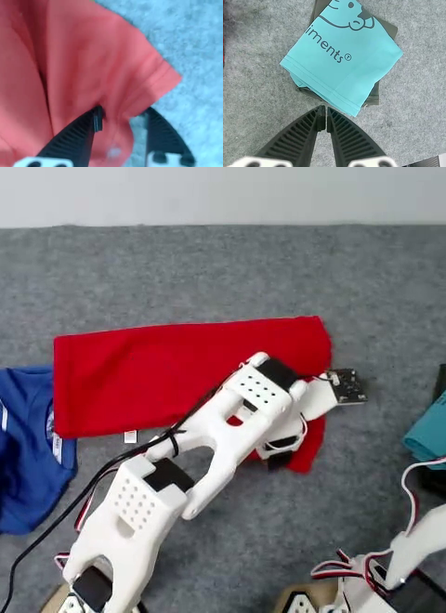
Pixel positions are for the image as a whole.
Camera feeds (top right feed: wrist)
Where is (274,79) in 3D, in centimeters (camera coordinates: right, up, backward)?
(-10.2, 0.7, -27.5)

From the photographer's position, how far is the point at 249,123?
26.9 cm

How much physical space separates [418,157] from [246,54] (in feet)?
1.319

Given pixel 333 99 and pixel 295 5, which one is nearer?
pixel 333 99

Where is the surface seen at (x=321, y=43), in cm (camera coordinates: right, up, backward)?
(-2.0, 6.3, -25.6)

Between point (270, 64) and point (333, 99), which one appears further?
point (270, 64)

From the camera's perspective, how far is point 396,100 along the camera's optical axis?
0.339 metres

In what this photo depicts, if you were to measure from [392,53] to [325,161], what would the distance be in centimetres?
23.4

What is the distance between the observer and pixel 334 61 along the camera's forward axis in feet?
0.850

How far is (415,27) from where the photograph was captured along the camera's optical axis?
34.0cm

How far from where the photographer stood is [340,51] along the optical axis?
0.265m

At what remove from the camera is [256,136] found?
272 millimetres

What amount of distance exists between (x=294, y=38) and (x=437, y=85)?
0.325 metres

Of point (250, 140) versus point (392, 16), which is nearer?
point (250, 140)

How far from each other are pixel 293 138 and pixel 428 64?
356 mm

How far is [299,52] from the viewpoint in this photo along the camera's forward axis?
246mm

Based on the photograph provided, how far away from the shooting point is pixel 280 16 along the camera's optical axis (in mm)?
273
